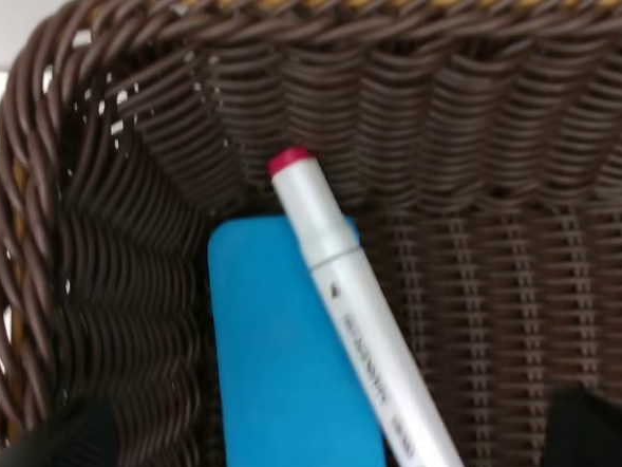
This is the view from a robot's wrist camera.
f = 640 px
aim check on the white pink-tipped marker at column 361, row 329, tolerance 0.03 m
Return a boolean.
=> false
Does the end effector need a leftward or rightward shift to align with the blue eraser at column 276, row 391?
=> left
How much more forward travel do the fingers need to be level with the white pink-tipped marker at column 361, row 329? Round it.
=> 0.11 m
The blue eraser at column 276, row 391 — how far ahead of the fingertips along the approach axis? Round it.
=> 0.11 m
